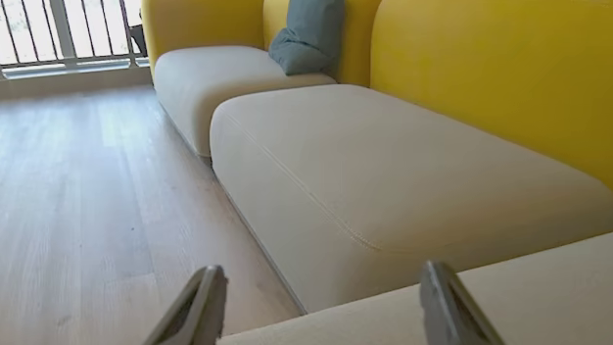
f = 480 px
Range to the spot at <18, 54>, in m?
It's about 3.036 m away.
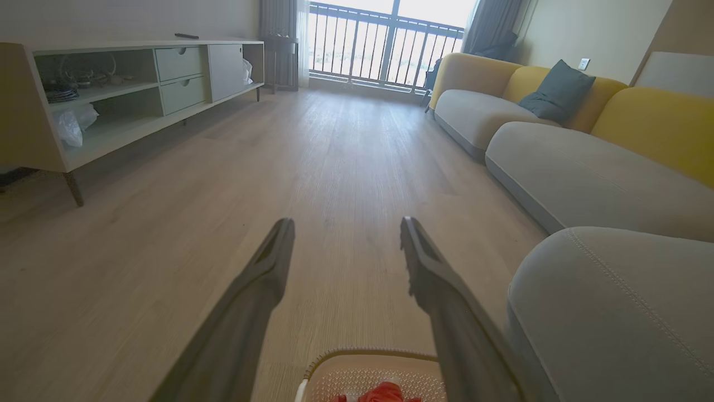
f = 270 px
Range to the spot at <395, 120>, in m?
It's about 2.403 m away.
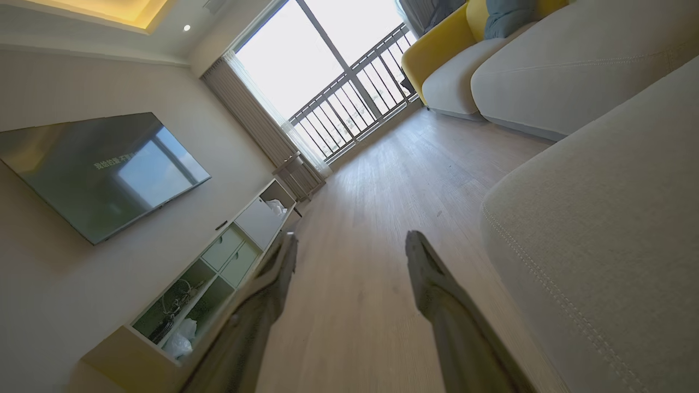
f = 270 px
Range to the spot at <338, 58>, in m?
It's about 3.240 m away.
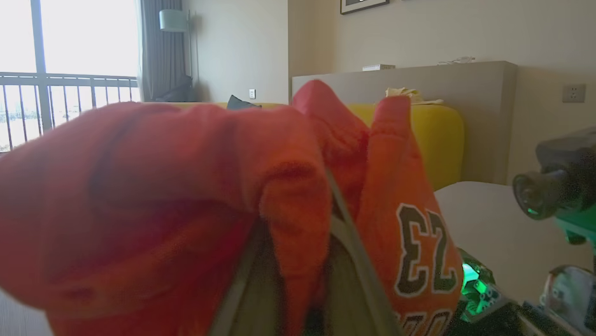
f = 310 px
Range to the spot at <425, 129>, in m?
It's about 1.282 m away.
